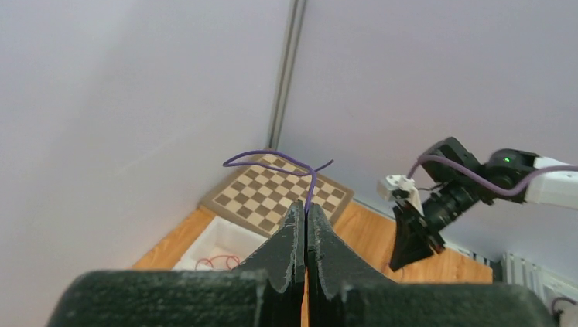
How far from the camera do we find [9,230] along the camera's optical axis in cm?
40.6

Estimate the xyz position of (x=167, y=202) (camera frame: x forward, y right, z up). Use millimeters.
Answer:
(681, -242, -78)

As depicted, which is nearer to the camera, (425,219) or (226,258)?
(425,219)

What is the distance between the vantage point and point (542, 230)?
78.8cm

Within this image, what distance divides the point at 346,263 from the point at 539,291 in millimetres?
964

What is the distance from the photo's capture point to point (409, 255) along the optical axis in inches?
22.43

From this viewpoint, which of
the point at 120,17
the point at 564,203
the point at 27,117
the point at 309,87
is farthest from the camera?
the point at 309,87

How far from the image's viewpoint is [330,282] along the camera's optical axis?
0.067 metres

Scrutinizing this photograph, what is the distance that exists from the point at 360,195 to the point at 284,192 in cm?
26.2

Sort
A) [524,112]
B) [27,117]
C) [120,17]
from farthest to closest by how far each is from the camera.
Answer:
1. [524,112]
2. [120,17]
3. [27,117]

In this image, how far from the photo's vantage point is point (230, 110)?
753 millimetres

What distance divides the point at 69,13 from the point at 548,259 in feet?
3.568

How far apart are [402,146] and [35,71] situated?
745 millimetres

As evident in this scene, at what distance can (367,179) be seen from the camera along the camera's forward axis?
95.4 cm

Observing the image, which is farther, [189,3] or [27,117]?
[189,3]

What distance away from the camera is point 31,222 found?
0.426 m

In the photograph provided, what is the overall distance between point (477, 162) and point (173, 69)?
0.509 m

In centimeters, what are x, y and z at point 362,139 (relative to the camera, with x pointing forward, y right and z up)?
(89.9, 20.0, 6.5)

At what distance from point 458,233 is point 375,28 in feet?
1.940

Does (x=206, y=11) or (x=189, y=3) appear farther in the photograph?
(x=206, y=11)

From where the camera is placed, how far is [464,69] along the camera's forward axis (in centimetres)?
69.9

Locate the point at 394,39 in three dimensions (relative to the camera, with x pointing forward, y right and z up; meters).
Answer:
(0.737, 0.235, 0.276)

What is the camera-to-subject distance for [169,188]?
26.13 inches
